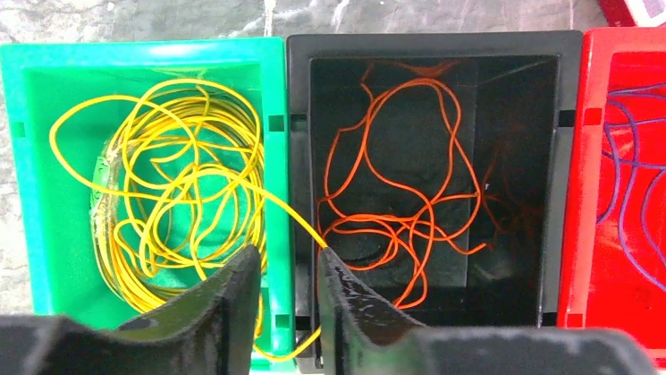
**How far to the left or right of where the gripper is pointing is the red bin at <593, 167>? Tell me briefly.**
Looks like 12.6 cm right.

**How far to the left or right of where the gripper is pointing is the black bin at <428, 42>? Tell me briefly.**
Looks like 5.5 cm right.

**How far to the left or right of where the gripper is pointing is the green bin at <133, 52>? Tell me briefly.**
Looks like 6.5 cm left.

**How far past the fingertips, in the pointing direction, is the black bin at <428, 42>? Tell me briefly.**
About 6.9 cm along the axis.

